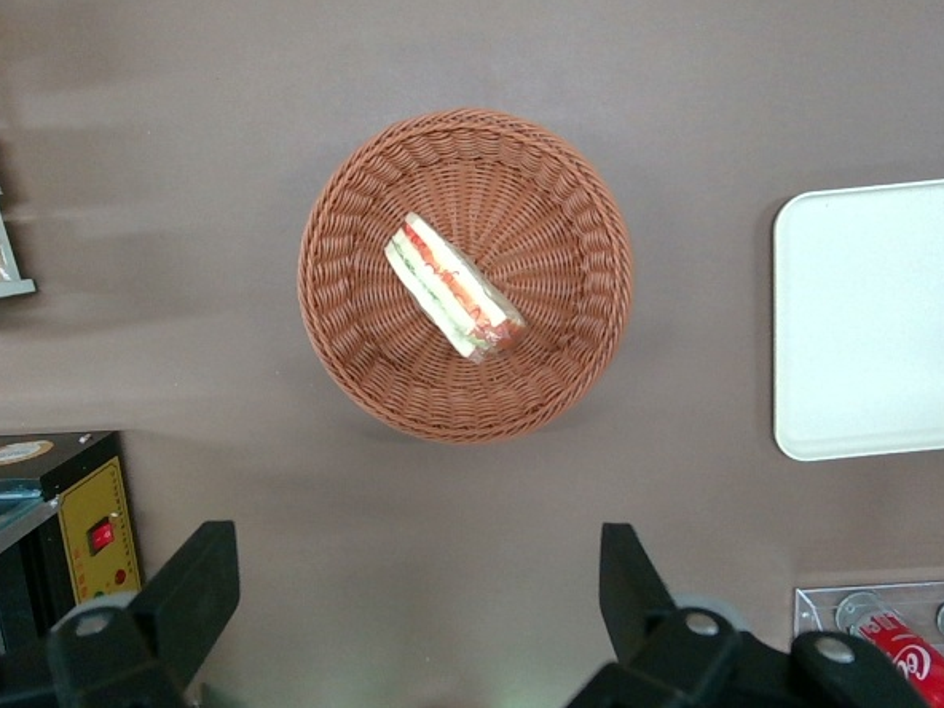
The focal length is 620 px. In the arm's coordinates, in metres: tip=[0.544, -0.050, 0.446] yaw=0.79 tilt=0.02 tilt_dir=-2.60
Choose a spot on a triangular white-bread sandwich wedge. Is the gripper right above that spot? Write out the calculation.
Triangular white-bread sandwich wedge: pixel (474, 316)
Where the gripper would land: (461, 334)
Gap right in the image ≈ 0.010 m
Gap up in the image ≈ 0.014 m
Image right, in the arm's axes = (cos(yaw), sin(yaw)) = (cos(0.79), sin(0.79)) = (0.704, 0.710)
Image up, in the arm's axes = (-sin(yaw), cos(yaw)) = (-0.710, 0.704)
Move = gap right * image right + gap up * image up = 0.010 * (0.704, 0.710) + 0.014 * (-0.710, 0.704) = (-0.003, 0.017) m
Target = tip + move = (0.544, -0.050) + (-0.003, 0.017) = (0.541, -0.033) m
Length of the move = sqrt((-0.003)^2 + 0.017^2) = 0.017 m
Lined up (within 0.02 m)? 0.017 < 0.02, so yes
